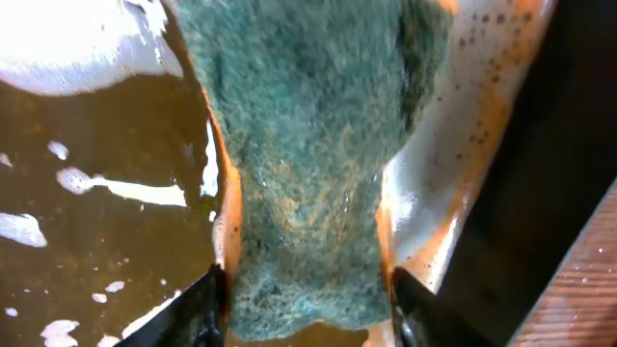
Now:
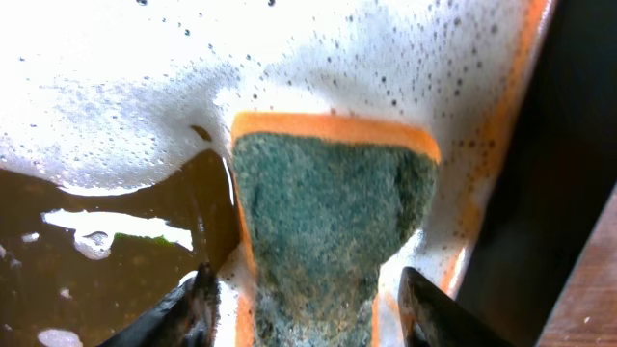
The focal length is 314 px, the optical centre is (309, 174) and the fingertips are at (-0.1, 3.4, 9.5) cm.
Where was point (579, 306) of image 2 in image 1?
[596, 234]
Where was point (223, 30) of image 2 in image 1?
out of view
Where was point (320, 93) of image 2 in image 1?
out of view
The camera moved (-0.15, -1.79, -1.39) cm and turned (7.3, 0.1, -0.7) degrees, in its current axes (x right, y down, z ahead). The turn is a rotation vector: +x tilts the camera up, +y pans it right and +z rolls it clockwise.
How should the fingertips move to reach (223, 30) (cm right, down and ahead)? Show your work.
Same point in image 1: out of view, so can't triangulate
Estimated depth ≈ 7.7 cm
Right of the camera = (x − centre x) × depth ÷ focal length = (223 − 309) × 7.7 ÷ 314 = -2.1 cm
Down from the camera = (y − centre y) × depth ÷ focal length = (30 − 174) × 7.7 ÷ 314 = -3.5 cm
From the fingertips = (right, down, depth) − fingertips = (-2.1, -3.5, 7.7) − (-0.1, 3.4, 9.5) = (-2.0, -6.9, -1.8) cm
Would closing now pinch that exact spot? no
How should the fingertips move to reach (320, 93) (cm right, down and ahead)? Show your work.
Same point in image 1: out of view, so can't triangulate
Estimated depth ≈ 8.5 cm
Right of the camera = (x − centre x) × depth ÷ focal length = (320 − 309) × 8.5 ÷ 314 = 0.3 cm
Down from the camera = (y − centre y) × depth ÷ focal length = (93 − 174) × 8.5 ÷ 314 = -2.2 cm
From the fingertips = (right, down, depth) − fingertips = (0.3, -2.2, 8.5) − (-0.1, 3.4, 9.5) = (0.4, -5.6, -1.0) cm
Would closing now pinch that exact spot? no
